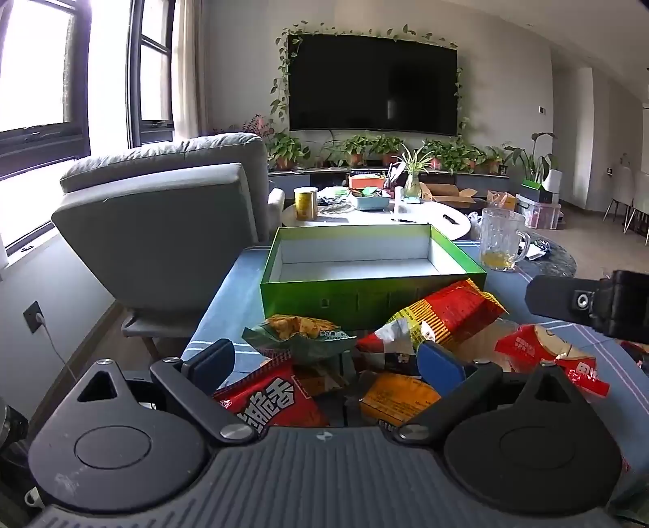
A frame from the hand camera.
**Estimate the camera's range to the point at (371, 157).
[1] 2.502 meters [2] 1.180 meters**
[1]

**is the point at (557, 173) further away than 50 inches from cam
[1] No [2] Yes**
[2]

